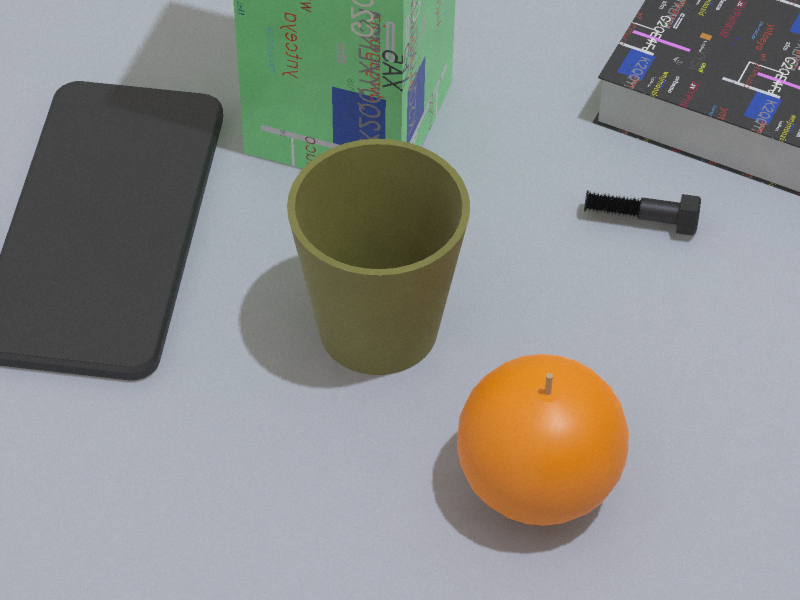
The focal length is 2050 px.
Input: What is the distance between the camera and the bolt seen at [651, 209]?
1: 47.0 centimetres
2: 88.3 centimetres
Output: 2
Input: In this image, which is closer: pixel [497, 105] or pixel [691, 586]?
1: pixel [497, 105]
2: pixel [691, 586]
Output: 2
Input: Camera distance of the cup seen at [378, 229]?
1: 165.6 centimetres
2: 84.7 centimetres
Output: 2
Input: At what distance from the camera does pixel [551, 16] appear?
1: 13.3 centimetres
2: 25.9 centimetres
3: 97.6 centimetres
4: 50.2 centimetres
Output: 3
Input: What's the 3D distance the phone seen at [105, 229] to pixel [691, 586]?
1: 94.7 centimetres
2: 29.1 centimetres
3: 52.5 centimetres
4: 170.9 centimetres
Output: 2
